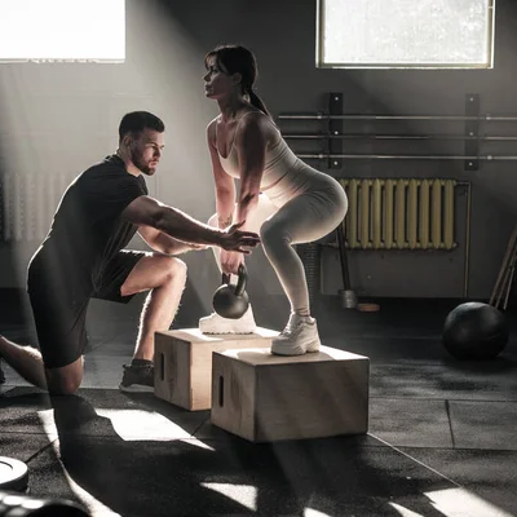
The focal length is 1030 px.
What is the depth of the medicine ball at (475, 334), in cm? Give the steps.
Endpoints: (441, 331), (509, 331)
True size ≈ 32.6 cm
Size in pixels = 509 - 441 = 68 px
Distance from the camera = focal length · true size / size in pixels = 1030 · 32.6 / 68 = 493.8 cm
